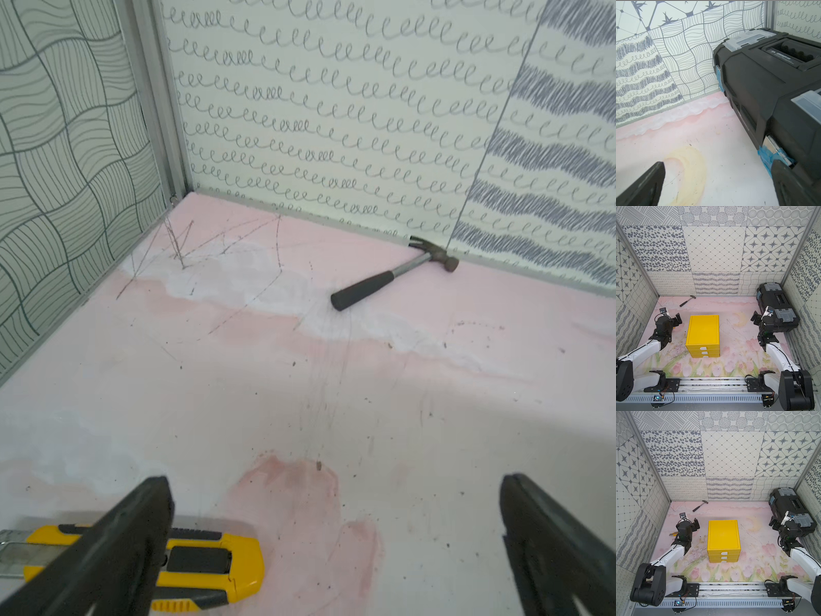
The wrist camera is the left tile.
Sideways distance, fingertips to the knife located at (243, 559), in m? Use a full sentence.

Relative to the jaws, the side-to-side position of the knife located at (243, 559) is 0.055 meters left.

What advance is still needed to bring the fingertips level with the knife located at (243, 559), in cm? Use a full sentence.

The knife located at (243, 559) lies ahead of the gripper tips, along the gripper axis, by 5.5 centimeters.

